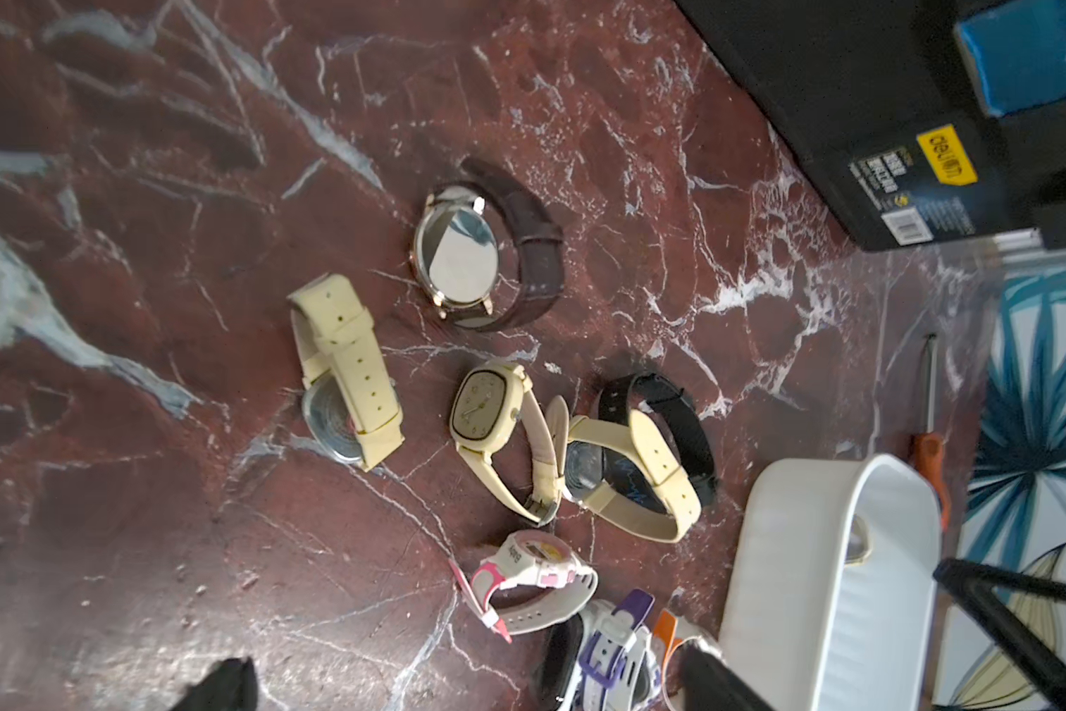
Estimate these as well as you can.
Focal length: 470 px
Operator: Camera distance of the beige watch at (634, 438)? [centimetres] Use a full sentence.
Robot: In this image, the depth of the beige watch at (634, 438) is roughly 19.3 centimetres.
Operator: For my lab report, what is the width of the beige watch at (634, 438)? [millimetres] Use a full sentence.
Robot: The beige watch at (634, 438) is roughly 66 millimetres across.
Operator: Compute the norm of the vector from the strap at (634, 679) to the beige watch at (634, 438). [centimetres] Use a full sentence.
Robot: The beige watch at (634, 438) lies at a distance from the strap at (634, 679) of about 12.9 centimetres.
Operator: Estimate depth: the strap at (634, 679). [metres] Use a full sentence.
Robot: The distance from the camera to the strap at (634, 679) is 0.242 metres.
